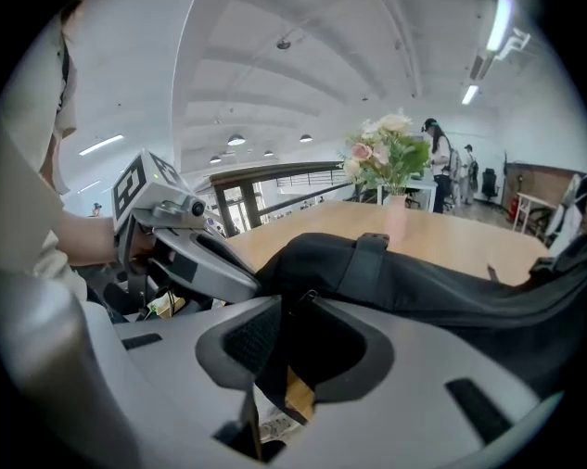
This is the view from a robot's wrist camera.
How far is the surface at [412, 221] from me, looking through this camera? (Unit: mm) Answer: 437 millimetres
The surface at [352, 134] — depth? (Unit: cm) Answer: 25.2 centimetres
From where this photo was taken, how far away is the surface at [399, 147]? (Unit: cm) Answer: 21.6 centimetres
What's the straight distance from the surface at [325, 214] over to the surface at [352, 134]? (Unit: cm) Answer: 40.0 centimetres
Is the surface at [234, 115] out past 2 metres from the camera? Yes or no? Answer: yes
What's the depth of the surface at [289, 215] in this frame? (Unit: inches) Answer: 27.5 inches
